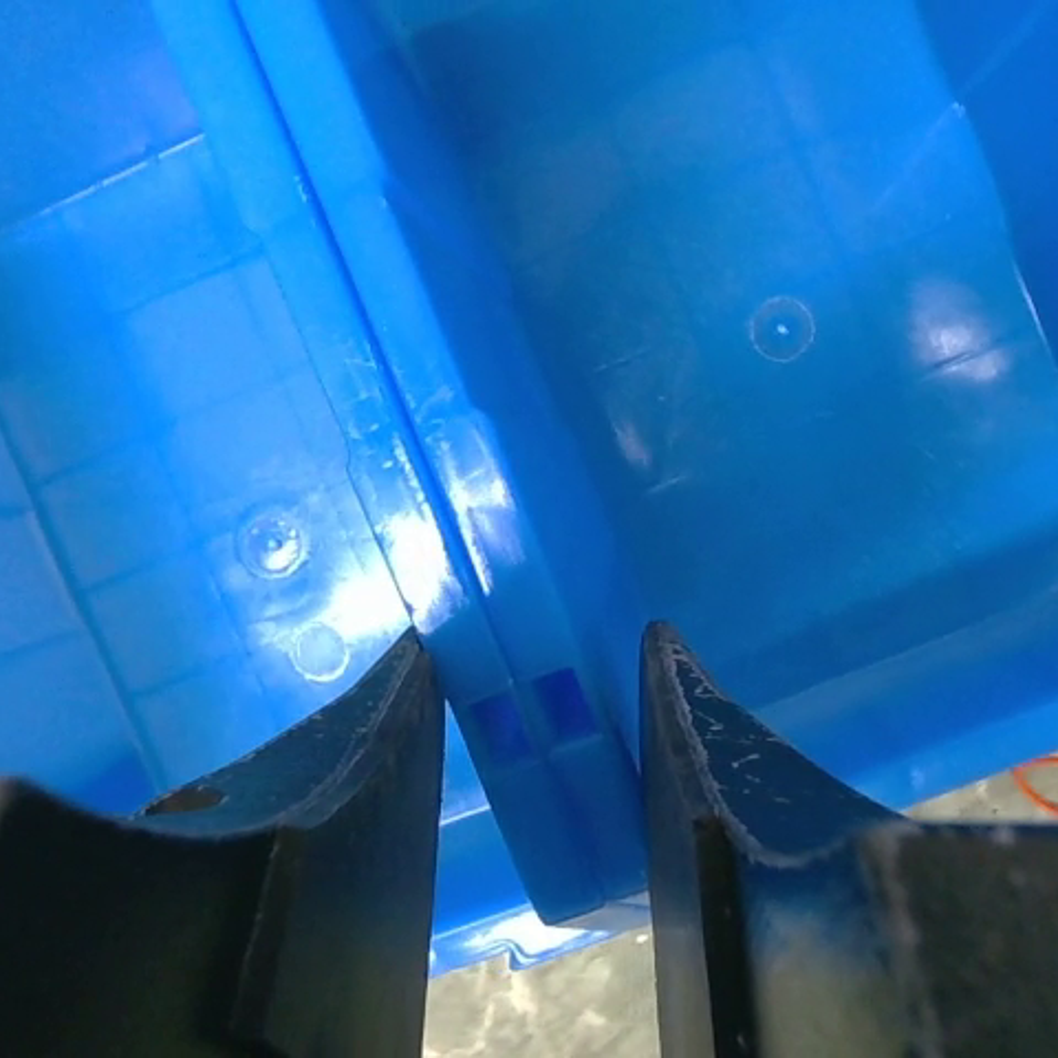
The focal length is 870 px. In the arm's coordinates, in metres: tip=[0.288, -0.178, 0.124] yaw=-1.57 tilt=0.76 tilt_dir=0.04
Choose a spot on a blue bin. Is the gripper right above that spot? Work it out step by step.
Blue bin: pixel (838, 336)
Where the gripper would land: (553, 637)
Offset right in the picture ≈ 0.069 m
Offset up in the picture ≈ 0.062 m
Picture right, in the arm's axes = (cos(yaw), sin(yaw)) = (cos(-1.57), sin(-1.57)) = (0.001, -1.000)
Picture up, in the arm's axes = (-sin(yaw), cos(yaw)) = (1.000, 0.001)
Move = offset right * picture right + offset up * picture up = 0.069 * (0.001, -1.000) + 0.062 * (1.000, 0.001) = (0.062, -0.069) m
Goal = tip + move = (0.288, -0.178) + (0.062, -0.069) = (0.350, -0.247) m
Length of the move = sqrt(0.062^2 + (-0.069)^2) = 0.093 m
Lined up (within 0.02 m)? 0.093 >= 0.02, so no
